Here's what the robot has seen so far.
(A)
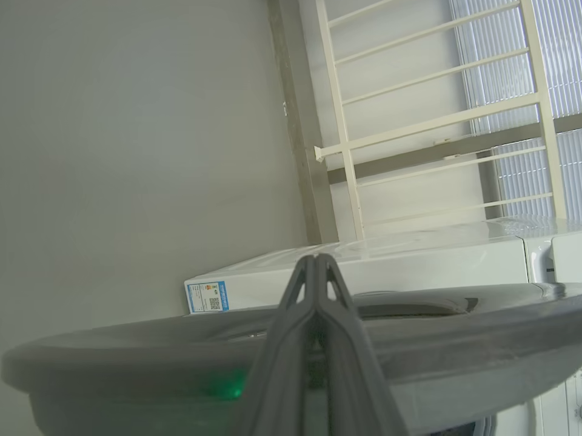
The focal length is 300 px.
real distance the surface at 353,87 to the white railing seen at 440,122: 13.8 in
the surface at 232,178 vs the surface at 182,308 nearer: The surface at 182,308
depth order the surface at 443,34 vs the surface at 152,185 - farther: The surface at 443,34
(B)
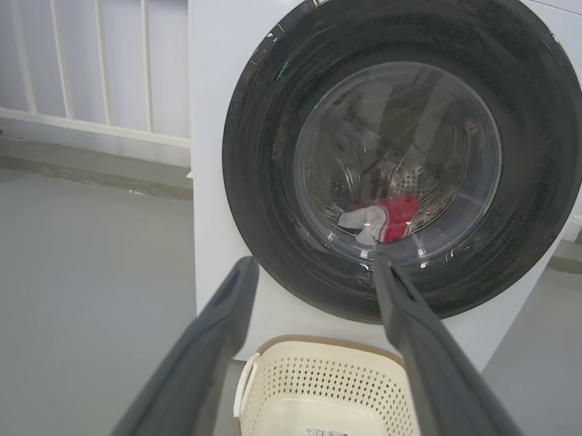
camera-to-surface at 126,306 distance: 28.9 in
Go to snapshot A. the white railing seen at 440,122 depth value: 38.0 in
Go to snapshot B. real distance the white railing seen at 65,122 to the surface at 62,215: 14.6 in
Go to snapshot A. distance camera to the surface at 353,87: 43.0 in
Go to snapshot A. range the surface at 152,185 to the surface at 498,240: 26.1 in
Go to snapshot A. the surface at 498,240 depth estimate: 15.7 in
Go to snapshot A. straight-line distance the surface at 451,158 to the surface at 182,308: 38.2 in
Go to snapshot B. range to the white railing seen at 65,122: 45.4 in
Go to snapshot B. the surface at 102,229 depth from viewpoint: 39.1 in
